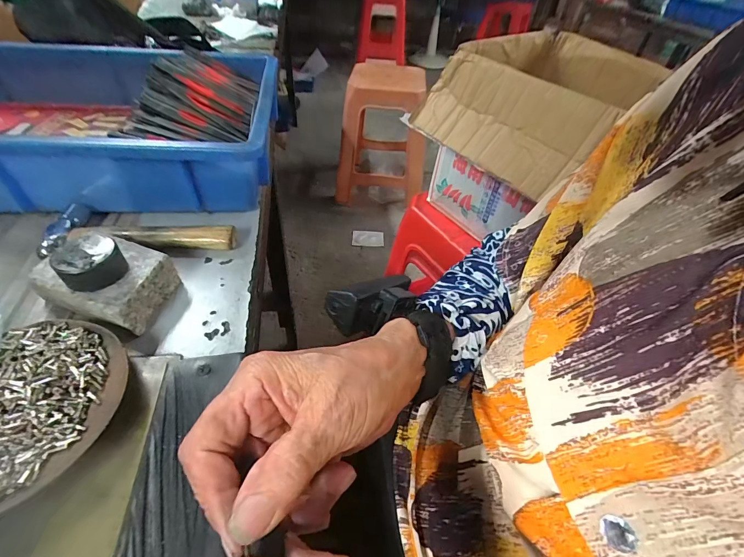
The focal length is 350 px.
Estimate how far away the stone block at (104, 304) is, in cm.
26.3
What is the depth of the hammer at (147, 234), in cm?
31.4
